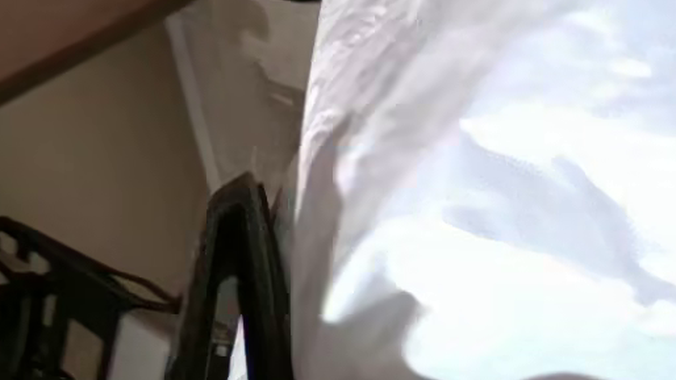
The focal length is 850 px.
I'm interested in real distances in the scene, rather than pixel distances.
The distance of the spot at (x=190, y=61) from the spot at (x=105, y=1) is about 8.2in.
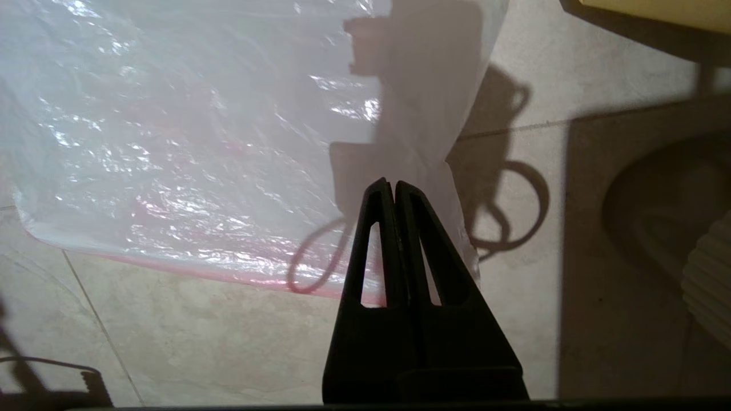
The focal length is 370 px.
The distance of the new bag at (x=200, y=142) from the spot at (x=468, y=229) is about 9.3in.
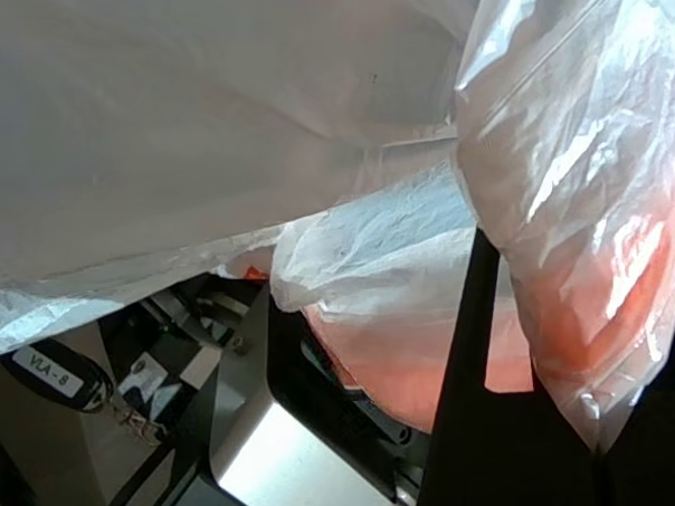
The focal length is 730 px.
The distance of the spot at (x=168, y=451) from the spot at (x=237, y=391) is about 1.8in.
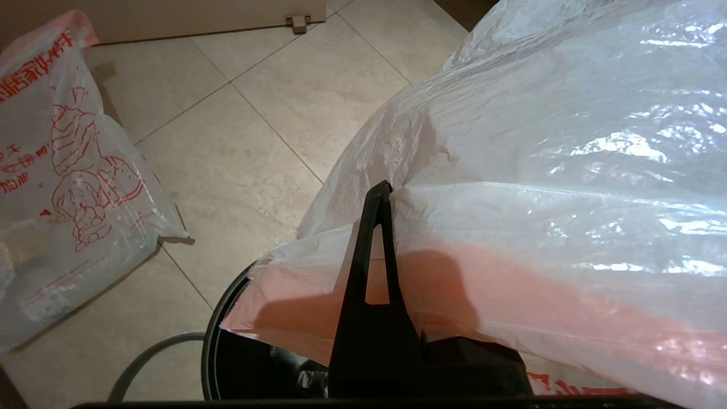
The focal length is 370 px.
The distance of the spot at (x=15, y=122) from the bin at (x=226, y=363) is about 22.6in.
